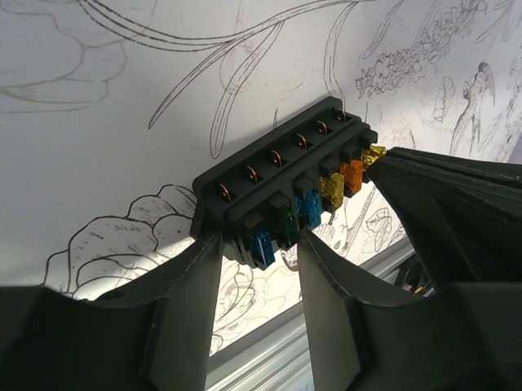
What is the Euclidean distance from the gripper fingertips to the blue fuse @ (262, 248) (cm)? ~1.8 cm.
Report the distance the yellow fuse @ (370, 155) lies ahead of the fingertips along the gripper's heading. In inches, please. ~1.6 in.
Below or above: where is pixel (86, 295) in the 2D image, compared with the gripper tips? Below.
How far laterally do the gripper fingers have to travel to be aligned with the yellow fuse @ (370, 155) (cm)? 6.3 cm to the right.
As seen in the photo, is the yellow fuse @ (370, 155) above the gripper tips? Yes.
